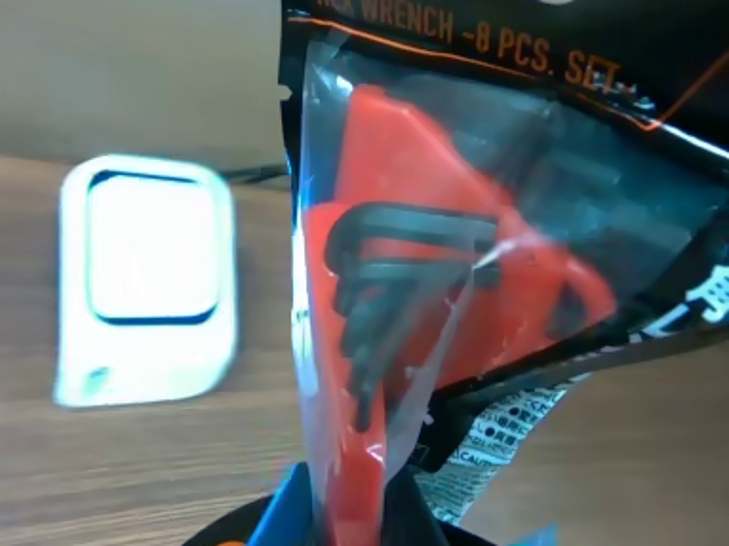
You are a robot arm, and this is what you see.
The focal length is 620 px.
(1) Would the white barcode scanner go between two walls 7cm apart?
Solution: No.
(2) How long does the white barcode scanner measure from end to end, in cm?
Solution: I'd put the white barcode scanner at 14.1cm.
